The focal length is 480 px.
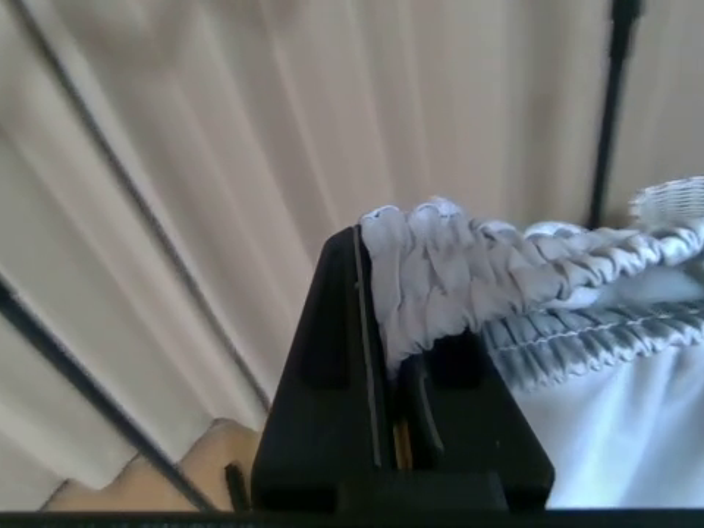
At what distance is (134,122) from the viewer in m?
0.647

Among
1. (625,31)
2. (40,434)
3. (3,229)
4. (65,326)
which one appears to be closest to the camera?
(625,31)

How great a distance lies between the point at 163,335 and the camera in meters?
0.950

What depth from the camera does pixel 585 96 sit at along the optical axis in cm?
88.0

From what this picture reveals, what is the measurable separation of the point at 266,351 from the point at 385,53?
622mm

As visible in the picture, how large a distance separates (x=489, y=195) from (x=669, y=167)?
45.5 cm

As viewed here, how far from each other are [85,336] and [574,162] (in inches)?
38.22

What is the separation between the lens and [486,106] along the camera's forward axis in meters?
0.824

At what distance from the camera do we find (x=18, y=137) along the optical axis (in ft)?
2.169

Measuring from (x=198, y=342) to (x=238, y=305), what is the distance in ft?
0.362

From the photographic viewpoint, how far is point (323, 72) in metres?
0.726

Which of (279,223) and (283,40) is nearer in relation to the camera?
(283,40)

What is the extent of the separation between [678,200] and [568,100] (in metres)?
0.250

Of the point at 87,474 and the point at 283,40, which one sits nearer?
the point at 283,40

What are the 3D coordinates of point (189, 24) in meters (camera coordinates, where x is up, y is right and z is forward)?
(0.310, -0.210, 0.615)

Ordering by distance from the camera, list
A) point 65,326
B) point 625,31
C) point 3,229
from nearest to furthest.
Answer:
point 625,31, point 3,229, point 65,326

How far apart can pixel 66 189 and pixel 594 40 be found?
0.887 metres

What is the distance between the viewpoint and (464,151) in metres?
0.888

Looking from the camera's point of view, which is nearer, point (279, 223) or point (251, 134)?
point (251, 134)

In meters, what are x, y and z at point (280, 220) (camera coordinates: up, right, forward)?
(0.075, -0.124, 0.827)

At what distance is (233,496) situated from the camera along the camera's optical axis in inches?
40.28

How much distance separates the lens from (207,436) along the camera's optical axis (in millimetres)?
1151

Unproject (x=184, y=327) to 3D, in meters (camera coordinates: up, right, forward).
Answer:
(-0.120, -0.320, 0.906)
